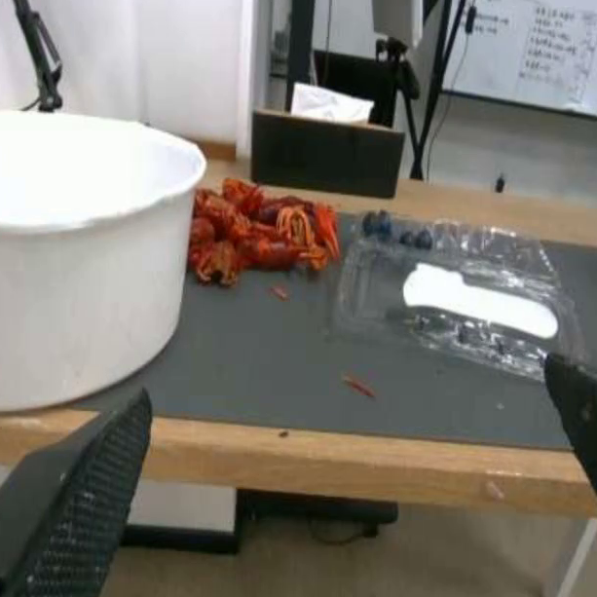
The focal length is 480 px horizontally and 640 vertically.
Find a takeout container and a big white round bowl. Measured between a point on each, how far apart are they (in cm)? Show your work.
Takeout container: at (457, 295), depth ≈ 39.0 cm
Big white round bowl: at (4, 244), depth ≈ 21.1 cm
Gap across the image ≈ 26.1 cm
Depth gap = 39.0 - 21.1 = 17.9 cm
Total distance = √(gap across the image² + depth gap²) = √(26.1² + 17.9²) = 31.6 cm
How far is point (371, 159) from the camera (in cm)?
71.8
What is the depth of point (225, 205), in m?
0.48
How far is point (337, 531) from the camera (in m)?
1.30
